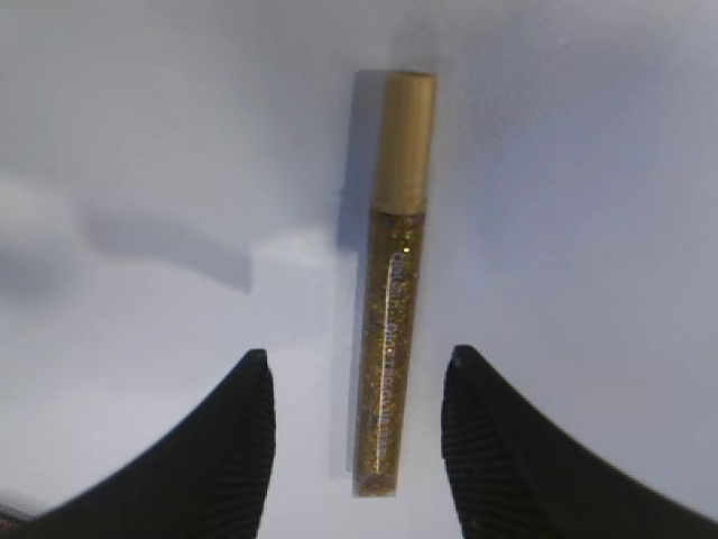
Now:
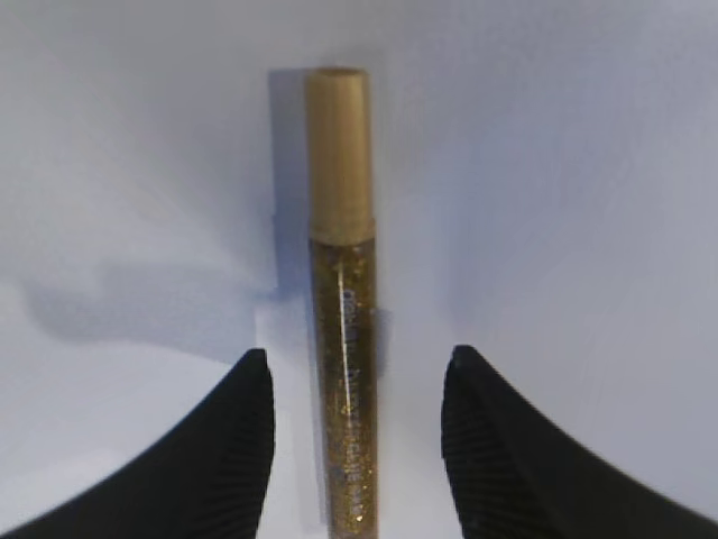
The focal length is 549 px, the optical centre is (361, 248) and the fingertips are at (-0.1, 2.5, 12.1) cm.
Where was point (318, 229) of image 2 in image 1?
[379, 200]
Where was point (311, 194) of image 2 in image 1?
[377, 170]
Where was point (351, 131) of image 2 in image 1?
[418, 123]
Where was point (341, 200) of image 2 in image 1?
[402, 178]
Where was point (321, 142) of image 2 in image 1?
[392, 128]
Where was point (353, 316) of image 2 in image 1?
[399, 277]
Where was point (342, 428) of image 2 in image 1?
[378, 375]
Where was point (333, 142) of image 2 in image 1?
[402, 129]
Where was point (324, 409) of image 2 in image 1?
[364, 356]
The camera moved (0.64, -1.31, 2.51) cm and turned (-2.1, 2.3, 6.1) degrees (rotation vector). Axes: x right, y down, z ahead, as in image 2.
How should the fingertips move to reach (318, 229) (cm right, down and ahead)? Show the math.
Match in image 1: (379, 200)
Lens distortion: small
With the camera's turn undone = (379, 200) rotated by (2.1, -2.3, -6.1) degrees = (351, 179)
Shift in y = 179 - 229 = -50 px
Pixels from centre = 179 - 248 = -69 px
Depth = (focal length * move down - pixels from centre * move ahead) / shift = (549 * (-1.31) - (-69) * 2.51) / (-50) = (-719.19 - (-173.19)) / (-50) = -546 / (-50) = 10.9 cm
Right of the camera = (x - centre x) * depth / focal length = (318 - 361) * 10.9 / 549 = -0.9 cm
Down from the camera = (y - centre y) * depth / focal length = (229 - 248) * 10.9 / 549 = -0.4 cm
From the fingertips = (right, down, depth) - fingertips = (-0.9, -0.4, 10.9) - (-0.1, 2.5, 12.1) = (-0.8, -2.9, -1.2) cm
Would closing now pinch that exact spot? no
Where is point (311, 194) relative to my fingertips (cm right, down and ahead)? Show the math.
Match in image 1: (377, 170)
Lens distortion: small
With the camera's turn undone = (377, 170) rotated by (2.1, -2.3, -6.1) degrees = (346, 149)
Shift in y = 149 - 194 = -45 px
Pixels from centre = 149 - 248 = -99 px
Depth = (focal length * move down - pixels from centre * move ahead) / shift = (549 * (-1.31) - (-99) * 2.51) / (-45) = (-719.19 - (-248.49)) / (-45) = -470.7 / (-45) = 10.5 cm
Right of the camera = (x - centre x) * depth / focal length = (311 - 361) * 10.5 / 549 = -1.0 cm
Down from the camera = (y - centre y) * depth / focal length = (194 - 248) * 10.5 / 549 = -1.0 cm
From the fingertips = (right, down, depth) - fingertips = (-1.0, -1.0, 10.5) - (-0.1, 2.5, 12.1) = (-0.9, -3.5, -1.6) cm
Would closing now pinch that exact spot? no
